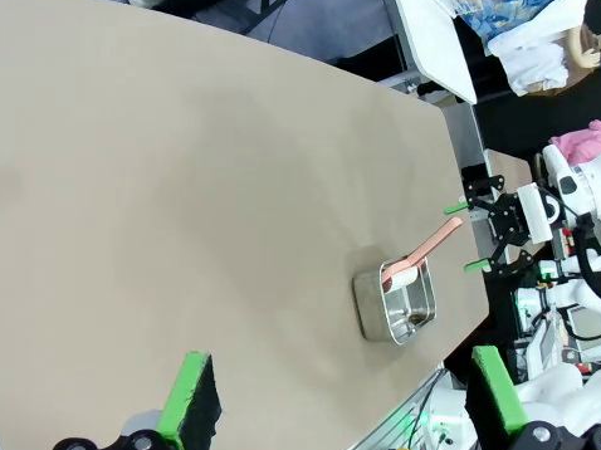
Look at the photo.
Point column 24, row 20 closer than 0.5 m to the lens?
Options: No | Yes
Yes
Is point column 22, row 240 more distant from the camera than 0.2 m?
Options: Yes | No
Yes
If you measured straight from point column 582, row 107 to point column 116, row 101 with a ruler, what would you get?
Options: 4.434 m | 2.327 m | 1.222 m | 0.641 m
4.434 m
Judge whether point column 561, row 356 lies more than 4 m away from the camera.
Options: Yes | No
No
distance camera point column 384, row 448
Options: 0.905 m | 0.563 m
0.905 m
Which is the more distant of point column 582, row 107 and point column 116, row 101?
Options: point column 582, row 107 | point column 116, row 101
point column 582, row 107
